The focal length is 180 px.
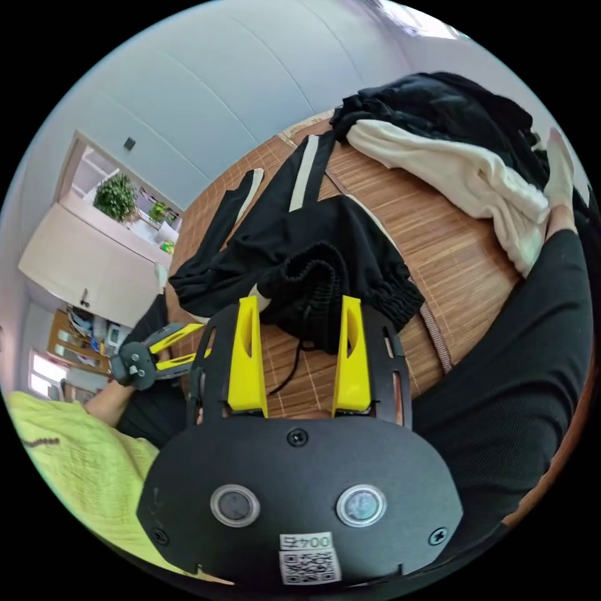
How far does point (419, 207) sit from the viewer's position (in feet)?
0.80

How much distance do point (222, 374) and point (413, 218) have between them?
0.34 metres

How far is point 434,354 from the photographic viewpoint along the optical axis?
7.22 inches

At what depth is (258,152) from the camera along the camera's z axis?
0.65 m

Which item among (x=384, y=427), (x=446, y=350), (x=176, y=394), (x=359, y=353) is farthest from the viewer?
(x=176, y=394)

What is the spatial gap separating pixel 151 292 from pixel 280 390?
2.15 m

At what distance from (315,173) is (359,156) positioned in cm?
13.0

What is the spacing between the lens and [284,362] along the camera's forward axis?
26.2 cm

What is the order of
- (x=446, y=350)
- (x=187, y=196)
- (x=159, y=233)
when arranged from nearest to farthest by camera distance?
(x=446, y=350) → (x=187, y=196) → (x=159, y=233)

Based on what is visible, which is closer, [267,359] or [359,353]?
[359,353]

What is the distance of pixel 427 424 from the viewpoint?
139 mm

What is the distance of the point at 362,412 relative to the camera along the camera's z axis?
5.9 centimetres

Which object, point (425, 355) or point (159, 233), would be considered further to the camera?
point (159, 233)

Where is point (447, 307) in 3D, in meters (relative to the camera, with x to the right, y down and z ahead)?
(0.195, 0.002, 0.188)

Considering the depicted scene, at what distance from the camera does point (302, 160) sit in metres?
0.44

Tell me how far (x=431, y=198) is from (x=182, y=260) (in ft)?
2.62

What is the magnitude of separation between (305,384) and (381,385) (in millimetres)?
193

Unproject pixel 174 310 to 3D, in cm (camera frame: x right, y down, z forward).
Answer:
(-40.7, 1.2, 47.9)

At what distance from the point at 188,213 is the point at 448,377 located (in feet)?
3.92

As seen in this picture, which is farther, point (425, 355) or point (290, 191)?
point (290, 191)

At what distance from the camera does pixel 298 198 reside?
0.36m

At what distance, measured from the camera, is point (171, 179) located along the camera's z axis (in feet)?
3.34

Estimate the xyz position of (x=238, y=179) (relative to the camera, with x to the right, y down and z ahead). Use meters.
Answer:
(-0.277, -0.545, 0.618)
